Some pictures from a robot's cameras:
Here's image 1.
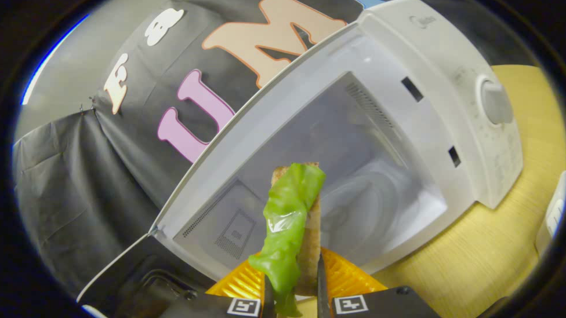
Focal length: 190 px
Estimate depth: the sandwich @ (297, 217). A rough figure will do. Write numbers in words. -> eleven centimetres
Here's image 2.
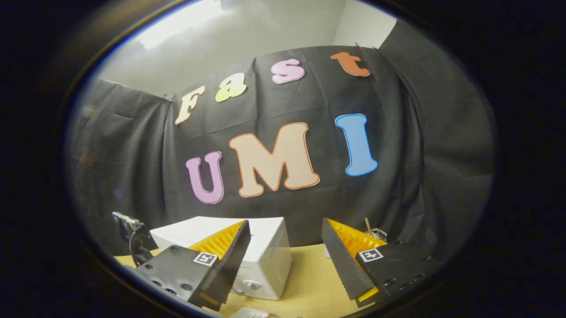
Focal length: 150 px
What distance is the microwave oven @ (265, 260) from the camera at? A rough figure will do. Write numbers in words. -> twenty-two centimetres
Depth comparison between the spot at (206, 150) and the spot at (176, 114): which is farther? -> the spot at (176, 114)
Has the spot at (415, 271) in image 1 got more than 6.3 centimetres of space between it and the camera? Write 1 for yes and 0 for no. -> 1
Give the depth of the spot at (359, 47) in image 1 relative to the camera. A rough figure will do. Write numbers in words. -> ten centimetres
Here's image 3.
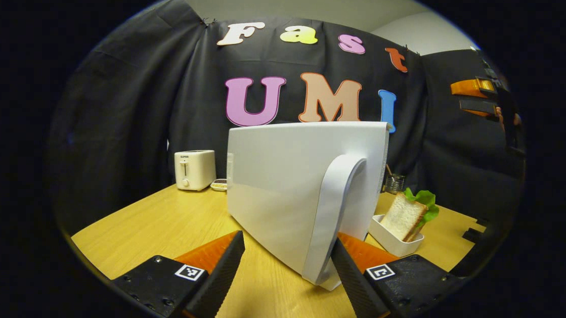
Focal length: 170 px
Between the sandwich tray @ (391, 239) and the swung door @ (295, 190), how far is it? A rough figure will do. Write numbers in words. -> twenty-three centimetres
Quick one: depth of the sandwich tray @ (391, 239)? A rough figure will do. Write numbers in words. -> twenty-one centimetres
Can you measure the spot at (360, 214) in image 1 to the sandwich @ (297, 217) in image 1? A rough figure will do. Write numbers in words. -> seventeen centimetres
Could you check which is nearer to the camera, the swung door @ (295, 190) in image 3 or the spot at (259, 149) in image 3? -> the swung door @ (295, 190) in image 3
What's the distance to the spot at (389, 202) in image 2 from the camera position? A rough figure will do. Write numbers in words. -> fifty centimetres
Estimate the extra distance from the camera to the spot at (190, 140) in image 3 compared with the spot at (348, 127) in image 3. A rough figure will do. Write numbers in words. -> sixty-three centimetres
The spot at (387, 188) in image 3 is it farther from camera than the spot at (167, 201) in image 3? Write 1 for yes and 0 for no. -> 1
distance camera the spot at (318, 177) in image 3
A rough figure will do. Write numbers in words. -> fifteen centimetres
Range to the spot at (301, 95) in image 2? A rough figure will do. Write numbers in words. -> sixty-one centimetres
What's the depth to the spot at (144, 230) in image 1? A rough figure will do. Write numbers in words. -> fifty-five centimetres
